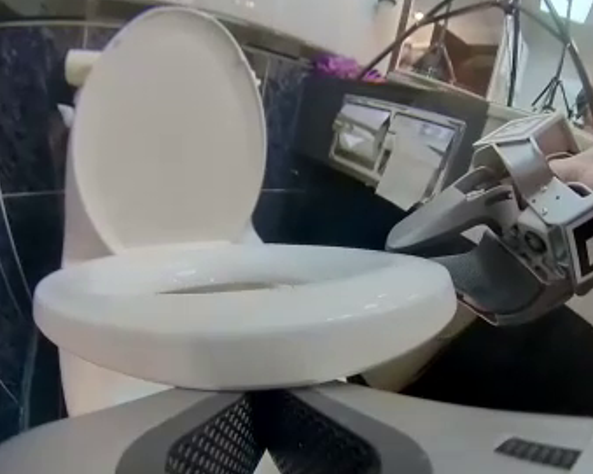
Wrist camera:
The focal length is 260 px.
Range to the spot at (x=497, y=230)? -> 0.187 m
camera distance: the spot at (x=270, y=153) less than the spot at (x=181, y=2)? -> no
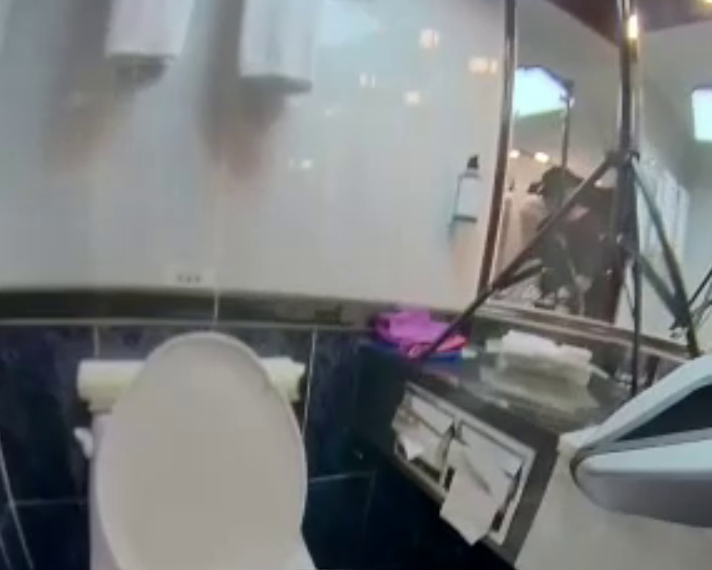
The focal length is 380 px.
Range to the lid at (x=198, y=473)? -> 0.519 m
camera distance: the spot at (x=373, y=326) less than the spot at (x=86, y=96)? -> no
